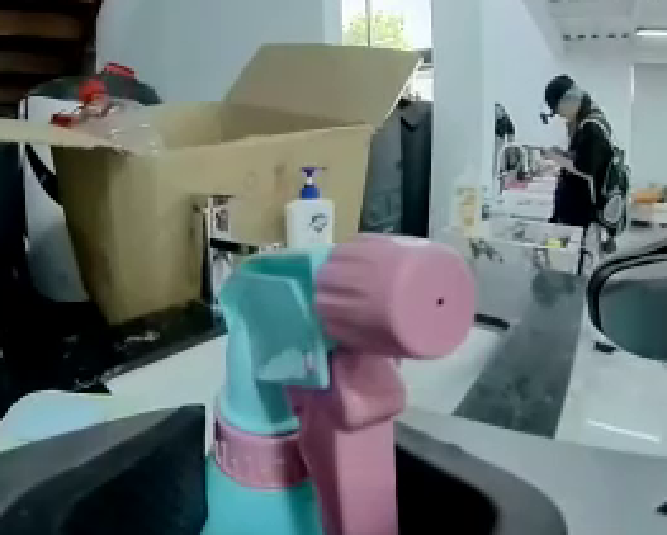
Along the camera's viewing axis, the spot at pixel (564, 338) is 45.4 cm out.
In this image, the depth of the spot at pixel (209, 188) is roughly 52.3 cm.
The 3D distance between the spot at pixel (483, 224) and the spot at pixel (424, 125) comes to 79.6 cm.
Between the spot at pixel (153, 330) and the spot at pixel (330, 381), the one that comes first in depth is the spot at pixel (330, 381).
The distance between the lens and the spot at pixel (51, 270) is 115.9 cm.
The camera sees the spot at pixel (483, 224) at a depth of 121.3 cm.
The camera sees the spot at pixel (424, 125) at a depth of 179.0 cm.
